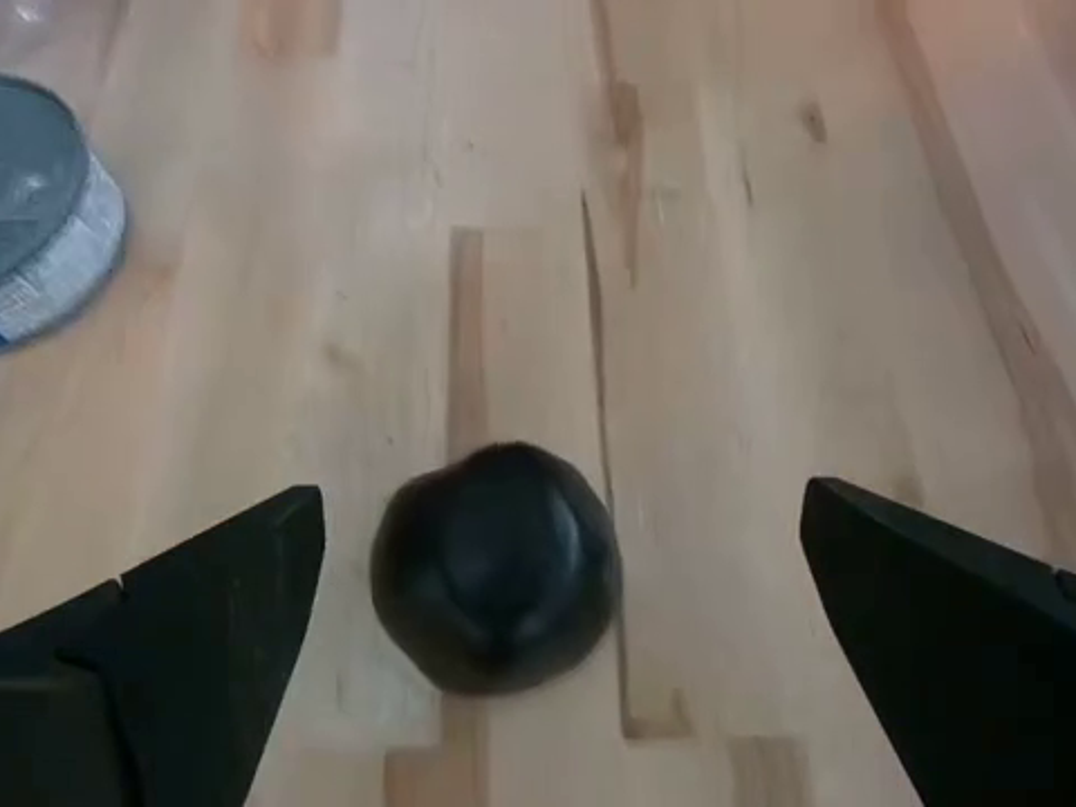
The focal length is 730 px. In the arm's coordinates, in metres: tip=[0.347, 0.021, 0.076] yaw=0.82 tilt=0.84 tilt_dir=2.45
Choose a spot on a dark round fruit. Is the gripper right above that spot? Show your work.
Dark round fruit: pixel (492, 588)
Spot straight below the gripper: (577, 583)
Gap right in the picture ≈ -0.016 m
Gap up in the picture ≈ -0.002 m
Picture right, in the arm's axes = (cos(yaw), sin(yaw)) = (cos(0.82), sin(0.82)) = (0.682, 0.731)
Picture up, in the arm's axes = (-sin(yaw), cos(yaw)) = (-0.731, 0.682)
Move = gap right × picture right + gap up × picture up = -0.016 × (0.682, 0.731) + (-0.002) × (-0.731, 0.682) = (-0.009, -0.013) m
New position = tip + move = (0.347, 0.021) + (-0.009, -0.013) = (0.338, 0.008) m
Length of the move = √((-0.009)² + (-0.013)²) = 0.016 m
Lined up (within 0.02 m)? 0.016 < 0.02, so yes
